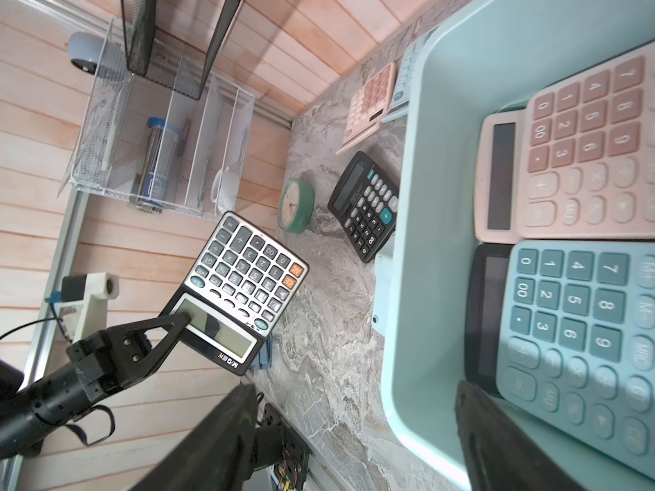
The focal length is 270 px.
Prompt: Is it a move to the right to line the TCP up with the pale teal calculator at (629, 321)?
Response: yes

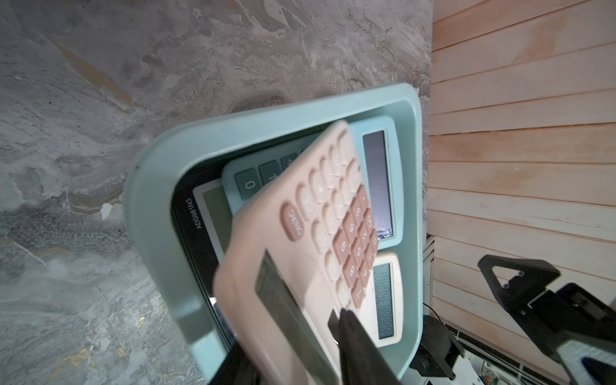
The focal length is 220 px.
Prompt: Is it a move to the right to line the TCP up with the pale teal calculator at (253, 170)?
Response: no

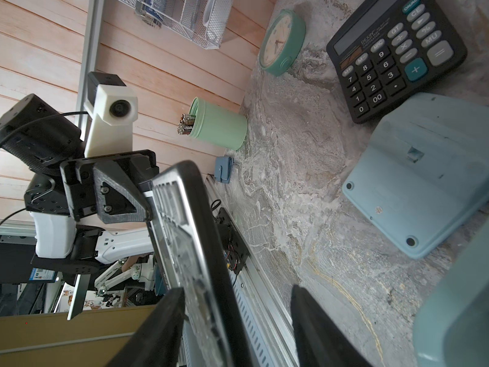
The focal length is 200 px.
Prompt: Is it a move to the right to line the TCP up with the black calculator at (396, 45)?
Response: yes

